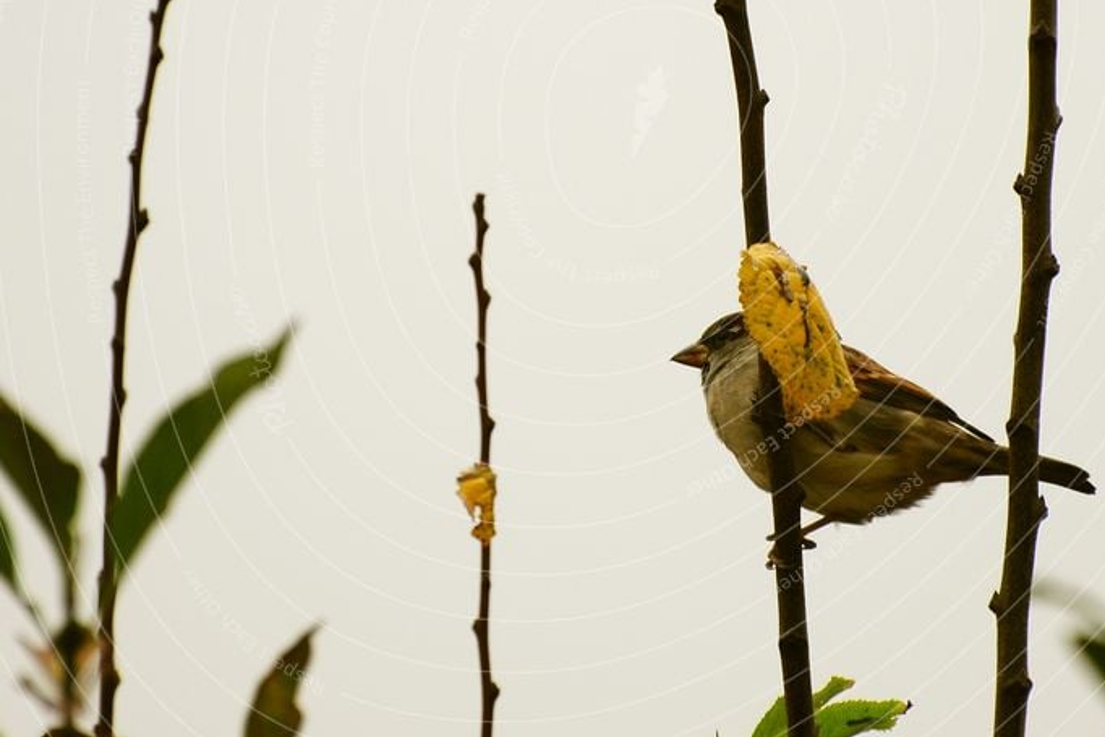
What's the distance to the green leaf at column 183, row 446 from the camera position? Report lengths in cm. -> 66.8 centimeters.
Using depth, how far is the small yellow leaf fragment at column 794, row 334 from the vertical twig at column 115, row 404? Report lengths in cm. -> 23.8 centimeters.
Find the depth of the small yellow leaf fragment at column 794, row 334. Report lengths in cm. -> 77.1 centimeters.
